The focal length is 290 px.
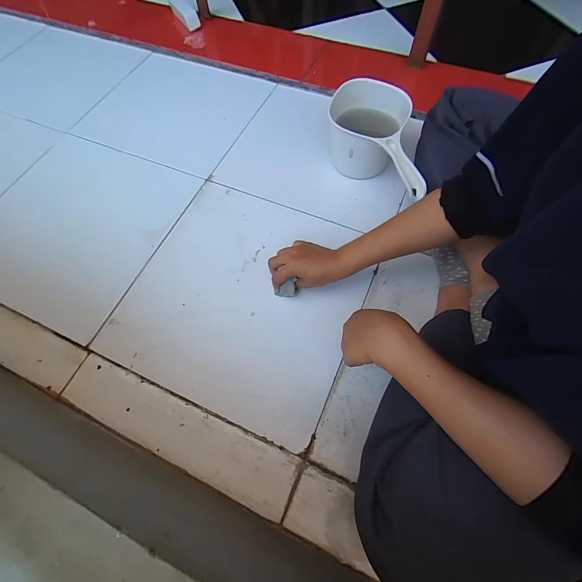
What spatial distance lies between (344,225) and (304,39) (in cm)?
63.1

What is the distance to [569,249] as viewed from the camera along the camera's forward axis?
0.308 metres

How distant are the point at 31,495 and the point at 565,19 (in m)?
1.893

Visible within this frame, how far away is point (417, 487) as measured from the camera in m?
0.282

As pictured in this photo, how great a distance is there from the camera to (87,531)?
22.9 cm

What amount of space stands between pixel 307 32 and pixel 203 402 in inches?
39.22

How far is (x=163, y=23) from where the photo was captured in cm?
91.3

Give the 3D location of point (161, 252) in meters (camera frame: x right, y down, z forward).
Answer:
(-0.248, -0.073, 0.564)

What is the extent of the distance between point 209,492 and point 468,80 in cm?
107.0

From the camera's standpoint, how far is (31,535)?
0.758 ft

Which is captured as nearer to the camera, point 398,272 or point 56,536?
point 56,536

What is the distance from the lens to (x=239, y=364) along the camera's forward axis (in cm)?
47.6

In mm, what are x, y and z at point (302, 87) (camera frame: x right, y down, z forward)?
(29, -514, 742)

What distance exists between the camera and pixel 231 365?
0.476 m

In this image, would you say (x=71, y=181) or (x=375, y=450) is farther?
(x=71, y=181)

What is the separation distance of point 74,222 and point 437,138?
69.3cm

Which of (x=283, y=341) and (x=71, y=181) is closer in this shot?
(x=283, y=341)

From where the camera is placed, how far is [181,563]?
0.741 ft

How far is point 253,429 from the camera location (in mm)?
442

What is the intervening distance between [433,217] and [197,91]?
811mm

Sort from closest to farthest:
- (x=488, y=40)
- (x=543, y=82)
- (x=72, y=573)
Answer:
(x=72, y=573)
(x=543, y=82)
(x=488, y=40)

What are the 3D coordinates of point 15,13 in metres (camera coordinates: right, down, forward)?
(-0.867, -0.874, 0.927)

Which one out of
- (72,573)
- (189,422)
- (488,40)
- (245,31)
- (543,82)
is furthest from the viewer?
(488,40)
